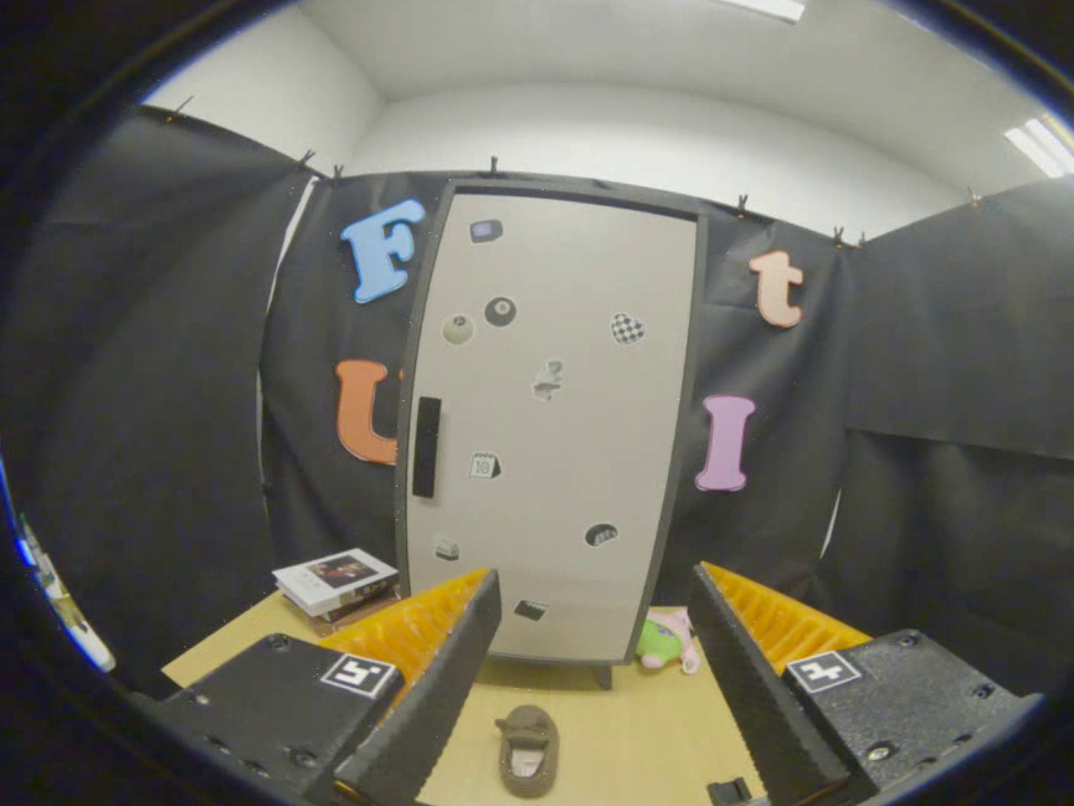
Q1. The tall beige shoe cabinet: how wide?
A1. Around 398 mm across.

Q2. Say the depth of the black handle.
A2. It's 535 mm away.

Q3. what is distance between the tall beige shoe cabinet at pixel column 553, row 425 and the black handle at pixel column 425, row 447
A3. That's roughly 186 mm.

